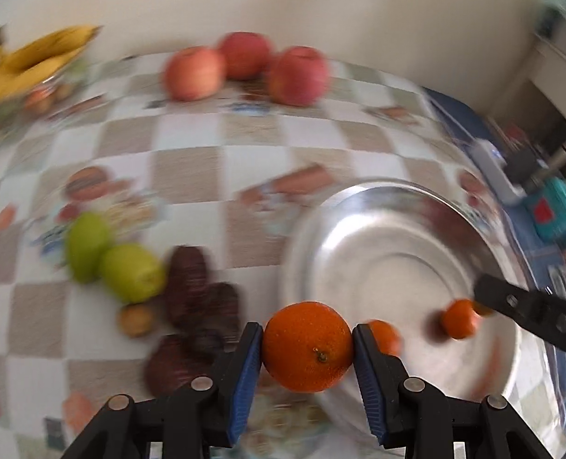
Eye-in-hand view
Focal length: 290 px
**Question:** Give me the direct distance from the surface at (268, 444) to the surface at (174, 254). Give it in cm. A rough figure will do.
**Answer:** approx. 14 cm

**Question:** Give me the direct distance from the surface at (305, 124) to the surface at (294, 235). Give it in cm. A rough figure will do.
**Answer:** approx. 17 cm

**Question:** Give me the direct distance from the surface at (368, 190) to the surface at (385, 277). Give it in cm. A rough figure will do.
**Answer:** approx. 8 cm

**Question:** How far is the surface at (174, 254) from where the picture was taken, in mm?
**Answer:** approx. 177 mm

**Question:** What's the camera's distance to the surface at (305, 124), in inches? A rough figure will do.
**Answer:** approx. 12 in

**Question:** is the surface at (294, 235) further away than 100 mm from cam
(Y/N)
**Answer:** Y

